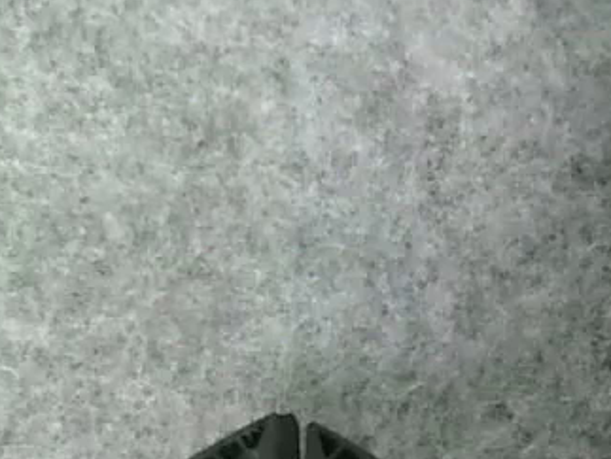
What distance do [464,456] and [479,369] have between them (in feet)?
0.05

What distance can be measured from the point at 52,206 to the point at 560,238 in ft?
0.28

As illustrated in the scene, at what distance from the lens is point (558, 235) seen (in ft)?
0.46

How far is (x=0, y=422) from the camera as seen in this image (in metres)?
0.14

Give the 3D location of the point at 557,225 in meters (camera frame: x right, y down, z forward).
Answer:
(0.042, -0.001, 0.141)

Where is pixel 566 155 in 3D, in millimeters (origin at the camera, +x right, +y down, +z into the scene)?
(44, -12, 144)

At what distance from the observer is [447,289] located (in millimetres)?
140

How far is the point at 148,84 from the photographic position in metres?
0.15

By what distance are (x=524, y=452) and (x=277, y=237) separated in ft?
0.18

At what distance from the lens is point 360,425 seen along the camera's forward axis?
136 mm

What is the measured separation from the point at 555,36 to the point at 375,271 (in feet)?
0.17

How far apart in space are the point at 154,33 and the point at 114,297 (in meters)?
0.04

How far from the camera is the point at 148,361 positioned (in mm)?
138

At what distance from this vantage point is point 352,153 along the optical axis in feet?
0.47

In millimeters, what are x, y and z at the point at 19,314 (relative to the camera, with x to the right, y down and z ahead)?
(-46, 14, 140)

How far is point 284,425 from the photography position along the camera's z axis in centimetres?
12.9

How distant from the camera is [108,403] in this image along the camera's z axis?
0.451 feet

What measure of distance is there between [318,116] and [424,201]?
23mm
